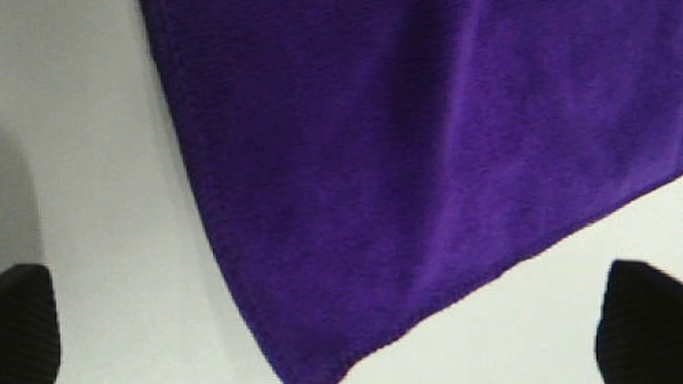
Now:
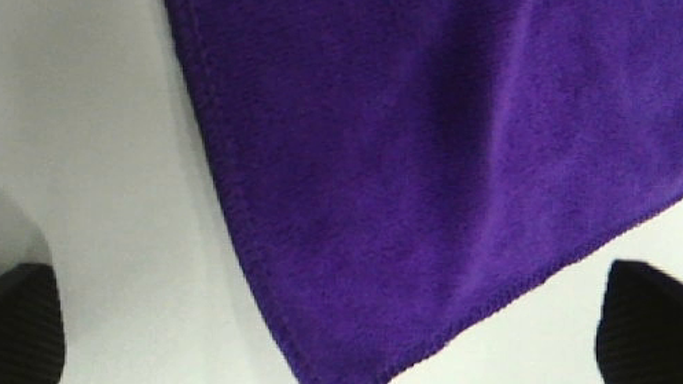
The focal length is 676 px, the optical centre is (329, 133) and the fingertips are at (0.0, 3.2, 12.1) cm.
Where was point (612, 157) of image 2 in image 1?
[560, 160]
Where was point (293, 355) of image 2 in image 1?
[261, 334]
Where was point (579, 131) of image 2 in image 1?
[527, 135]
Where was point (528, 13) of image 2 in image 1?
[473, 25]
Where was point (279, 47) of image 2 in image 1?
[246, 51]
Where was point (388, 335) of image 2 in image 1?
[352, 320]
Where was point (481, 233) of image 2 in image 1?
[438, 227]
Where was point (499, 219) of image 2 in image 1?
[454, 214]
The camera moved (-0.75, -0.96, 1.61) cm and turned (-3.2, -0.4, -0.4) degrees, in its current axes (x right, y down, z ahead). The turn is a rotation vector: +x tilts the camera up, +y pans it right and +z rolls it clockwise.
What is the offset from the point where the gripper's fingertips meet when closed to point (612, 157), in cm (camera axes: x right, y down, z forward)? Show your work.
In image 1: (560, 160)
Lens distortion: small
Corrected for the turn = (560, 160) rotated by (3.2, 0.4, 0.4) degrees = (565, 124)
Shift in x = 565 - 612 = -47 px
Pixels from centre = 565 - 329 = 236 px
Depth = (focal length * move right - pixels from centre * move ahead) / shift = (676 * (-0.75) - 236 * 1.61) / (-47) = (-507 - 379.96) / (-47) = -886.96 / (-47) = 18.9 cm
Right of the camera = (x - centre x) * depth / focal length = (612 - 329) * 18.9 / 676 = 7.9 cm
Down from the camera = (y - centre y) * depth / focal length = (157 - 133) * 18.9 / 676 = 0.7 cm
From the fingertips = (right, down, depth) - fingertips = (7.9, 0.7, 18.9) - (0.0, 3.2, 12.1) = (7.9, -2.5, 6.8) cm
Between the fingers? no
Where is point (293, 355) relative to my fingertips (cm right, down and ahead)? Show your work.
In image 1: (261, 334)
Lens distortion: small
Corrected for the turn = (261, 334) rotated by (3.2, 0.4, 0.4) degrees = (265, 293)
Shift in y = 293 - 355 = -62 px
Pixels from centre = 293 - 133 = 160 px
Depth = (focal length * move down - pixels from centre * move ahead) / shift = (676 * (-0.96) - 160 * 1.61) / (-62) = (-648.96 - 257.6) / (-62) = -906.56 / (-62) = 14.6 cm
Right of the camera = (x - centre x) * depth / focal length = (293 - 329) * 14.6 / 676 = -0.8 cm
Down from the camera = (y - centre y) * depth / focal length = (355 - 133) * 14.6 / 676 = 4.8 cm
From the fingertips = (right, down, depth) - fingertips = (-0.8, 4.8, 14.6) - (0.0, 3.2, 12.1) = (-0.8, 1.6, 2.5) cm
Between the fingers? no
